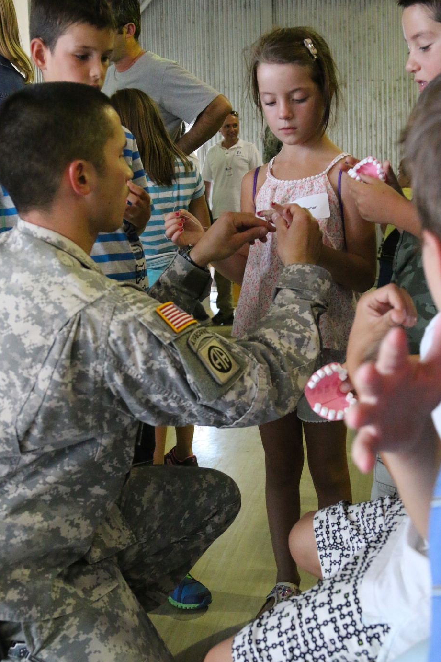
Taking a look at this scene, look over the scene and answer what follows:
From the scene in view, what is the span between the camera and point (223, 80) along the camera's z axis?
8.89 metres

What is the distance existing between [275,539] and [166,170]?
140 centimetres

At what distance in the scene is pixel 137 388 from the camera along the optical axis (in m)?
1.18

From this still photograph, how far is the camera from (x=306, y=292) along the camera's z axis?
1377mm

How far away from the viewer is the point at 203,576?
6.53ft

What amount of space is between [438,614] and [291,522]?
1.30 m

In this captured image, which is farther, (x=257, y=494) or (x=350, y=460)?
(x=350, y=460)

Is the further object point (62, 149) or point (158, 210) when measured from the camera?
point (158, 210)

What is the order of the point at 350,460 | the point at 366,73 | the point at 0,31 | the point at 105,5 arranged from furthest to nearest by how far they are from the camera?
the point at 366,73, the point at 350,460, the point at 0,31, the point at 105,5

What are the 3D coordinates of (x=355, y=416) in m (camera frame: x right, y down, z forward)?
(0.12, 0.07, 0.57)

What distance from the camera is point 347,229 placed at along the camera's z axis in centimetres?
173

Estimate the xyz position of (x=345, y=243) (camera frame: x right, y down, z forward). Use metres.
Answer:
(0.33, -0.23, 1.75)

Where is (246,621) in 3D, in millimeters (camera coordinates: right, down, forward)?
(71, 795, 1783)

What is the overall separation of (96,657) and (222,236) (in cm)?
95

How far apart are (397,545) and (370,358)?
0.29 m

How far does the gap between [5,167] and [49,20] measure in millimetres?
711

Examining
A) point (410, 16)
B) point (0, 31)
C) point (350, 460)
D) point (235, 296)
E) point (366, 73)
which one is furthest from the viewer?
point (366, 73)

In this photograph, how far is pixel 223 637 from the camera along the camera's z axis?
5.65 ft

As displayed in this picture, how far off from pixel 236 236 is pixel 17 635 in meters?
0.97

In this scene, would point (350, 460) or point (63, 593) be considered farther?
point (350, 460)

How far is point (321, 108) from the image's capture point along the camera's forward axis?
5.63 ft

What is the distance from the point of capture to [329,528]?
130 centimetres

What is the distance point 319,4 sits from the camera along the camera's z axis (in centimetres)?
855
